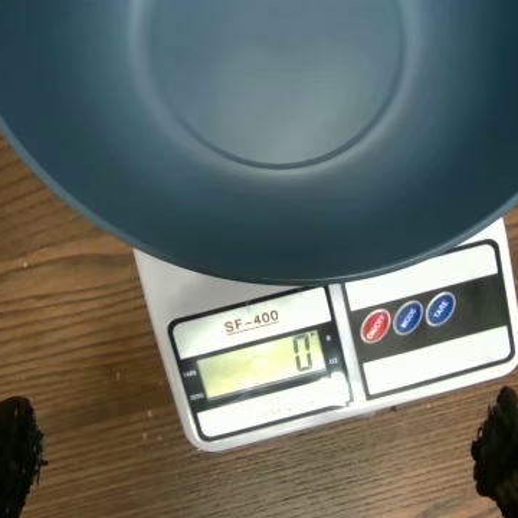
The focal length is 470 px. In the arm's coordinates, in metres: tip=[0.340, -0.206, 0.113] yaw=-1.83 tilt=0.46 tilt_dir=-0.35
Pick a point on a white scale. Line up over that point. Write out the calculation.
White scale: at (291, 359)
Going straight down, the gripper lands at: (256, 342)
Offset right in the picture ~ 0.014 m
Offset up in the picture ~ -0.008 m
Picture right, in the arm's axes = (cos(yaw), sin(yaw)) = (cos(-1.83), sin(-1.83)) = (-0.256, -0.967)
Picture up, in the arm's axes = (-sin(yaw), cos(yaw)) = (0.967, -0.256)
Move = offset right * picture right + offset up * picture up = 0.014 * (-0.256, -0.967) + (-0.008) * (0.967, -0.256) = (-0.011, -0.011) m
Target = tip + move = (0.340, -0.206) + (-0.011, -0.011) = (0.329, -0.217) m
Distance to move = sqrt((-0.011)**2 + (-0.011)**2) = 0.016 m
Lined up before the move (within 0.02 m)? 0.016 < 0.02, so yes
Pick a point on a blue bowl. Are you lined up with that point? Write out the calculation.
Blue bowl: at (291, 138)
Going straight down, the gripper lands at: (256, 342)
Offset right in the picture ~ 0.013 m
Offset up in the picture ~ 0.081 m
Picture right, in the arm's axes = (cos(yaw), sin(yaw)) = (cos(-1.83), sin(-1.83)) = (-0.256, -0.967)
Picture up, in the arm's axes = (-sin(yaw), cos(yaw)) = (0.967, -0.256)
Move = offset right * picture right + offset up * picture up = 0.013 * (-0.256, -0.967) + 0.081 * (0.967, -0.256) = (0.075, -0.033) m
Target = tip + move = (0.340, -0.206) + (0.075, -0.033) = (0.415, -0.239) m
Distance to move = sqrt(0.075**2 + (-0.033)**2) = 0.082 m
Lined up (within 0.02 m)? 0.082 >= 0.02, so no
